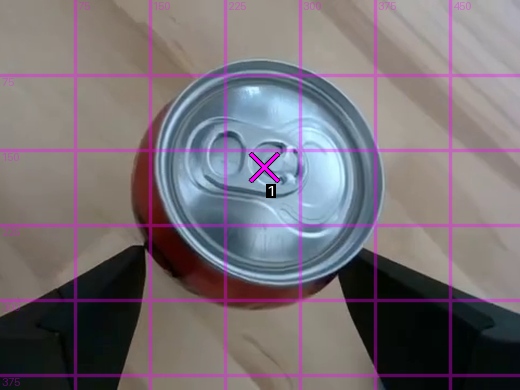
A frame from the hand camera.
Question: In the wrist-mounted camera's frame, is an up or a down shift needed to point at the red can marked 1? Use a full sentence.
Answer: Going by the hand-eye camera, the hand must shift toward the red can marked 1 up.

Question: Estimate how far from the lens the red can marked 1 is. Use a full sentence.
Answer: The red can marked 1 lies at roughly 0.081 m from the camera.

